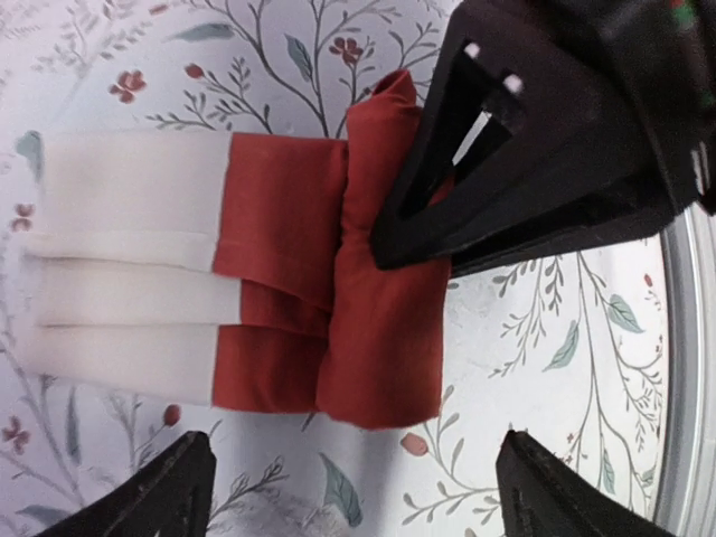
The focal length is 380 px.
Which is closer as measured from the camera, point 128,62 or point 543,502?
point 543,502

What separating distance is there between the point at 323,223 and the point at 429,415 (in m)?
0.067

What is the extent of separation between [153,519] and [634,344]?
0.210 meters

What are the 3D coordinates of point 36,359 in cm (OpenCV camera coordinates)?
(-11.4, 3.5, 10.1)

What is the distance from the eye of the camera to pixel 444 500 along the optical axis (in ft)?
0.402

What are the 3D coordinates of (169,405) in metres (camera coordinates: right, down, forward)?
(-0.061, 0.047, 0.110)

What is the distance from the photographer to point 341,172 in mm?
122

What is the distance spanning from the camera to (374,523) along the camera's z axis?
11.6cm

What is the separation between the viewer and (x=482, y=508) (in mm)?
125

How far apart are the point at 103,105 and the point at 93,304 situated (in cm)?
8.1

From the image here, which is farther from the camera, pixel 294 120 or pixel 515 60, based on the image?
pixel 294 120

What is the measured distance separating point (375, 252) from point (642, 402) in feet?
0.555

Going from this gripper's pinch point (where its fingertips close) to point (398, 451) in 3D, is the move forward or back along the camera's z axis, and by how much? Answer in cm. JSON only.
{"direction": "forward", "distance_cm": 3.0}

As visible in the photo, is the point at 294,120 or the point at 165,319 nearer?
the point at 165,319

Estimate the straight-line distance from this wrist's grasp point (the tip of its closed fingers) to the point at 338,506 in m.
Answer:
0.040

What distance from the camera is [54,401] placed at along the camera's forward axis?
3.93 inches

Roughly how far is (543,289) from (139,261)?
15.7 centimetres

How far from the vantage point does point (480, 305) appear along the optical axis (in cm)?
14.1

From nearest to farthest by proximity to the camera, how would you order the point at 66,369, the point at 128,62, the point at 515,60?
the point at 515,60
the point at 66,369
the point at 128,62

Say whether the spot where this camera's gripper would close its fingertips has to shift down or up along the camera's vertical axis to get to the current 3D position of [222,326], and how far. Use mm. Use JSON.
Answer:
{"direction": "up", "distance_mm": 32}

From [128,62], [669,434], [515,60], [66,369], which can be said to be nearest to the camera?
[515,60]

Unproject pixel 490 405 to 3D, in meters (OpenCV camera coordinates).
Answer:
(0.052, 0.055, 0.134)

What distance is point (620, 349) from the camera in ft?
0.504

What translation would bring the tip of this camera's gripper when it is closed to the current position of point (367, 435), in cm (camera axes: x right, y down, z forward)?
(0.4, 0.8, 2.9)

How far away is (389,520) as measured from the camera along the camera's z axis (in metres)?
0.117

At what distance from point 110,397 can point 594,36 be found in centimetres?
15.7

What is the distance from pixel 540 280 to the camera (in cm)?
15.0
